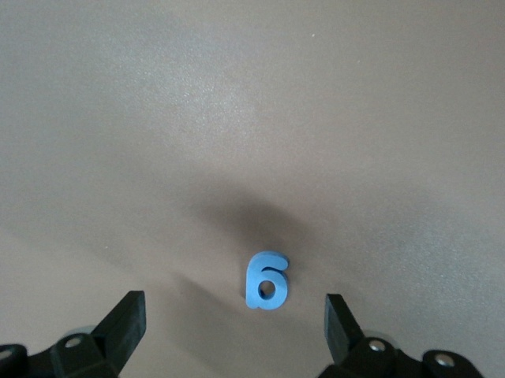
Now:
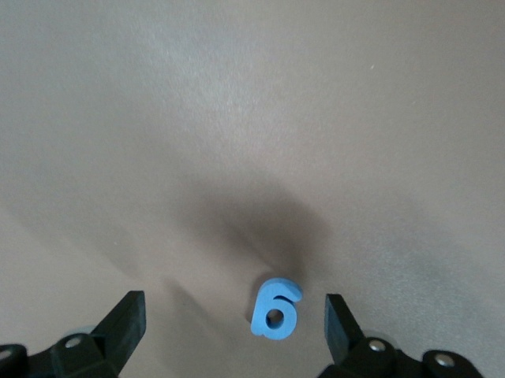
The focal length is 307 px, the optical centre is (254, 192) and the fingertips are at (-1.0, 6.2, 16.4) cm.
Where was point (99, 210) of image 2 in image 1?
[86, 218]
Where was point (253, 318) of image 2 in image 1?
[247, 292]
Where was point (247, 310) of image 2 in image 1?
[240, 287]
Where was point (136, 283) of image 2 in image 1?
[134, 278]
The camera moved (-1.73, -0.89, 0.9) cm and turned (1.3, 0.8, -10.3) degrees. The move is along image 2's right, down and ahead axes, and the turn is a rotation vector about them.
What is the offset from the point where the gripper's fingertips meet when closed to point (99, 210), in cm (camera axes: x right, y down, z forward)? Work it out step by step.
Same point in image 1: (86, 218)
Lens distortion: small
With the camera's turn undone = (86, 218) rotated by (-1.3, -0.8, 10.3) degrees = (78, 194)
Shift in x = 78 - 99 = -21 px
Pixels from centre = 78 - 254 = -176 px
Depth = (focal length * move right - pixels from centre * move ahead) / shift = (307 * (-1.73) - (-176) * 0.9) / (-21) = (-531.11 - (-158.4)) / (-21) = -372.71 / (-21) = 17.7 cm
Right of the camera = (x - centre x) * depth / focal length = (99 - 254) * 17.7 / 307 = -8.9 cm
Down from the camera = (y - centre y) * depth / focal length = (210 - 192) * 17.7 / 307 = 1.0 cm
Offset = (right, down, depth) - fingertips = (-8.9, 1.0, 17.7) - (-1.0, 6.2, 16.4) = (-7.9, -5.2, 1.3) cm
If I closed now, would that point be between the fingertips? no
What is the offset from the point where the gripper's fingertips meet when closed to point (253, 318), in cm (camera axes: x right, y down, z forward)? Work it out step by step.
Same point in image 1: (247, 292)
Lens distortion: small
With the camera's turn undone = (247, 292) rotated by (-1.3, -0.8, 10.3) degrees = (224, 297)
Shift in x = 224 - 253 = -29 px
Pixels from centre = 224 - 254 = -30 px
Depth = (focal length * move right - pixels from centre * move ahead) / shift = (307 * (-1.73) - (-30) * 0.9) / (-29) = (-531.11 - (-27)) / (-29) = -504.11 / (-29) = 17.4 cm
Right of the camera = (x - centre x) * depth / focal length = (253 - 254) * 17.4 / 307 = -0.1 cm
Down from the camera = (y - centre y) * depth / focal length = (318 - 192) * 17.4 / 307 = 7.1 cm
Offset = (right, down, depth) - fingertips = (-0.1, 7.1, 17.4) - (-1.0, 6.2, 16.4) = (0.9, 0.9, 1.0) cm
If I closed now, would that point be between the fingertips? maybe
